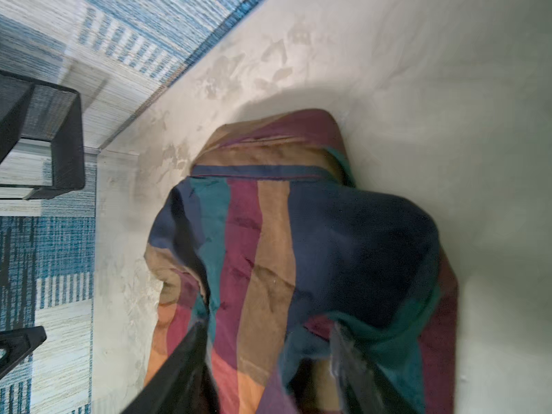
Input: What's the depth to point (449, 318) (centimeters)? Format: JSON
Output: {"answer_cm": 10}
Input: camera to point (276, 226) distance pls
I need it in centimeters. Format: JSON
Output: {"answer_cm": 16}
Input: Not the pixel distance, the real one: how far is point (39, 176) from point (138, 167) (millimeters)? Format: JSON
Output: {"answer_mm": 404}
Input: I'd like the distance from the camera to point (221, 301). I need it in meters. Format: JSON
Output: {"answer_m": 0.19}
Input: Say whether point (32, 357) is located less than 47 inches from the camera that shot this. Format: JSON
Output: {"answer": true}
